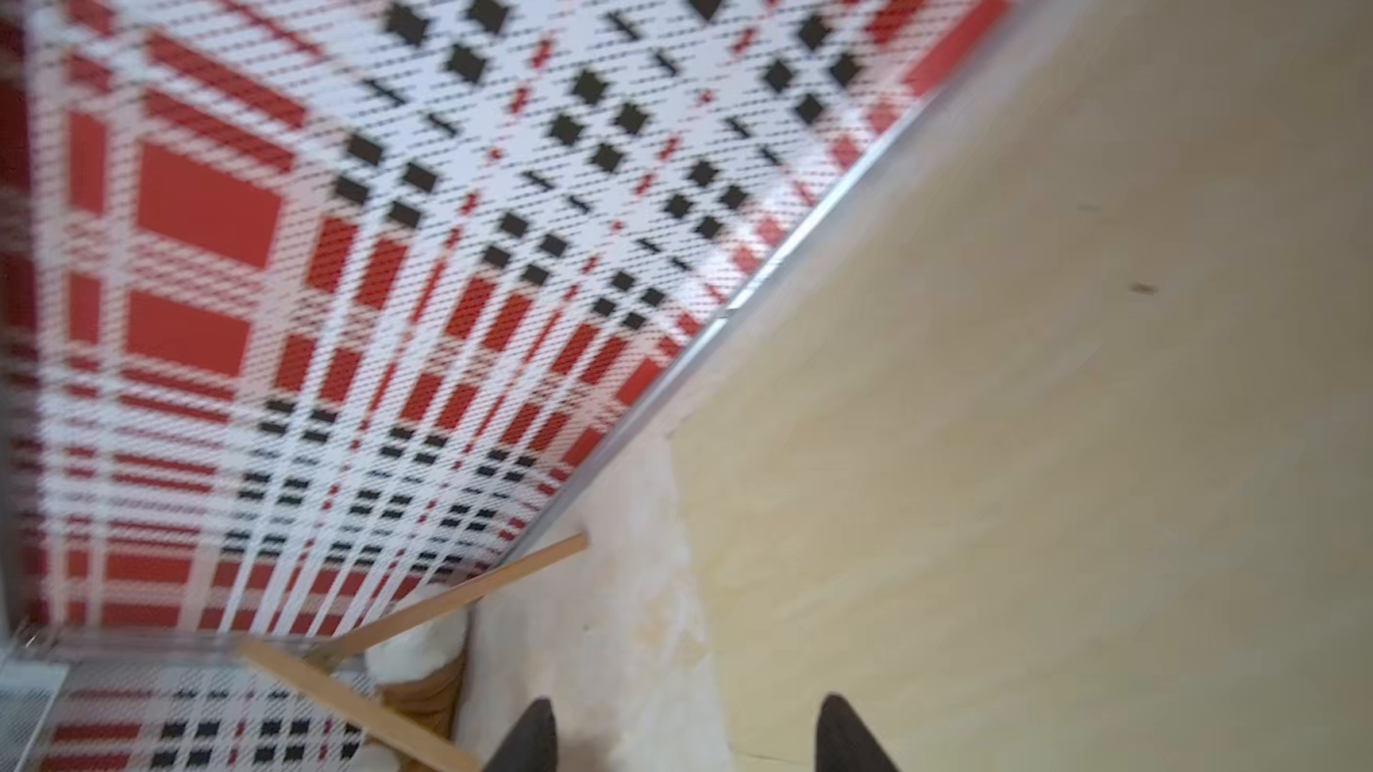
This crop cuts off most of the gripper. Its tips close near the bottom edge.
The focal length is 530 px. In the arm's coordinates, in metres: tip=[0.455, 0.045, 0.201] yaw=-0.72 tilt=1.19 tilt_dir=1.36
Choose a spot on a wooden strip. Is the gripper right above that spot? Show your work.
Wooden strip: at (313, 683)
Going straight down, the gripper lands at: (1073, 736)
Error right in the picture ~ -0.329 m
Error up in the picture ~ 0.022 m
Picture right, in the arm's axes = (cos(yaw), sin(yaw)) = (cos(-0.72), sin(-0.72)) = (0.752, -0.659)
Picture up, in the arm's axes = (-sin(yaw), cos(yaw)) = (0.659, 0.752)
Move = error right * picture right + error up * picture up = -0.329 * (0.752, -0.659) + 0.022 * (0.659, 0.752) = (-0.233, 0.233) m
New position = tip + move = (0.455, 0.045) + (-0.233, 0.233) = (0.222, 0.278) m
Distance to move = sqrt((-0.233)**2 + 0.233**2) = 0.330 m
Lined up (within 0.02 m)? 0.330 >= 0.02, so no
